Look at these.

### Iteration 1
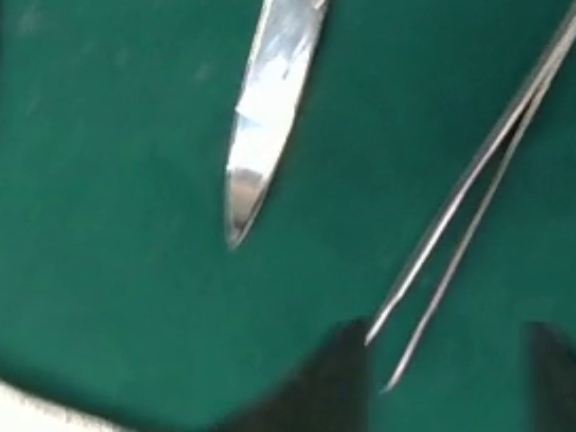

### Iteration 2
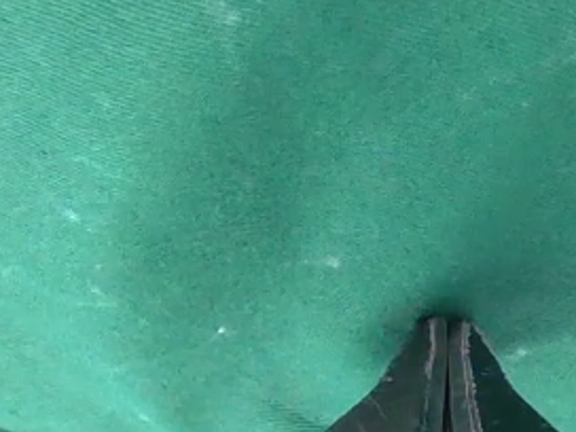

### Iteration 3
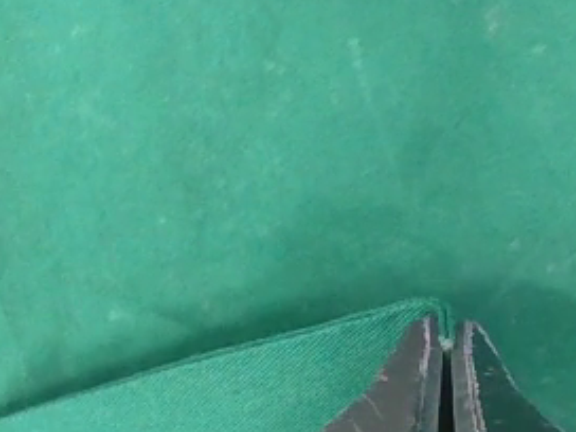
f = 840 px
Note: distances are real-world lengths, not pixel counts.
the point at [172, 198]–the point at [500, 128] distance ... 7.0cm
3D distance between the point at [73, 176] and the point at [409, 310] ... 7.7cm
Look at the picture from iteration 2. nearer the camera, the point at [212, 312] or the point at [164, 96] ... The point at [164, 96]
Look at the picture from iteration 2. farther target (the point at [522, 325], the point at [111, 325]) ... The point at [111, 325]
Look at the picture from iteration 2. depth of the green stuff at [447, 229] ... 12.4cm
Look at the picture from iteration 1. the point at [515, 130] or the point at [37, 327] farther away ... The point at [37, 327]
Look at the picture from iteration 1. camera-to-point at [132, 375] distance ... 22.9cm
